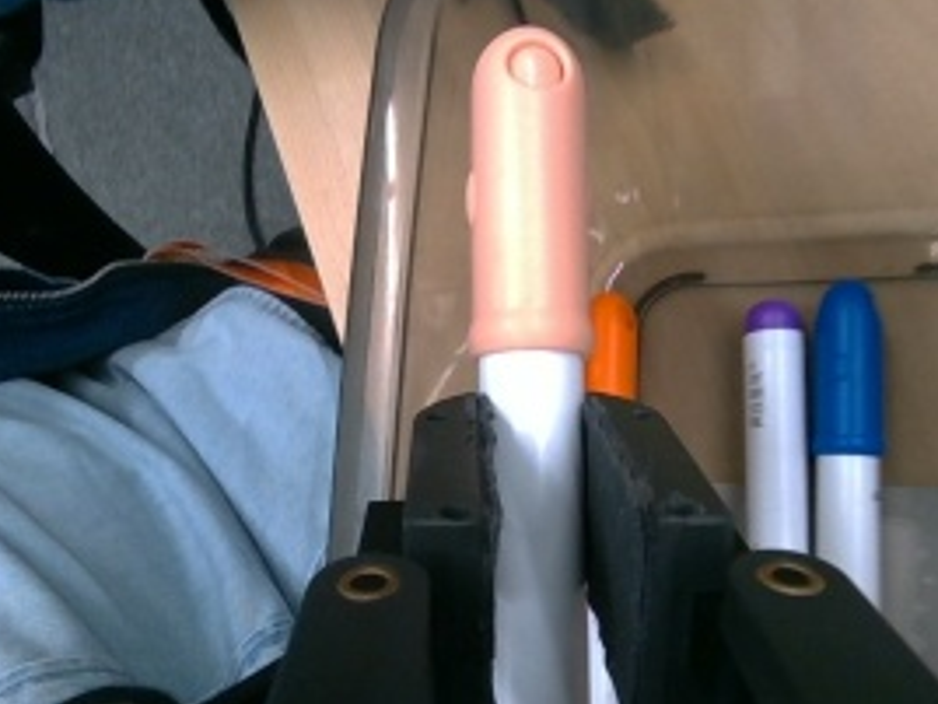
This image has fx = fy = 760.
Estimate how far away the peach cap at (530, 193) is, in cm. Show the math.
Actual size ~ 4.1 cm
Opposite edges: (530, 29), (530, 348)
Size in the image = 348 - 29 = 319 px
Depth = focal length * actual size / size in the image = 760 * 4.1 / 319 = 9.8 cm
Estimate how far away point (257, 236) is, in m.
1.042
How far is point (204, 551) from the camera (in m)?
0.283
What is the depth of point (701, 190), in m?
0.237
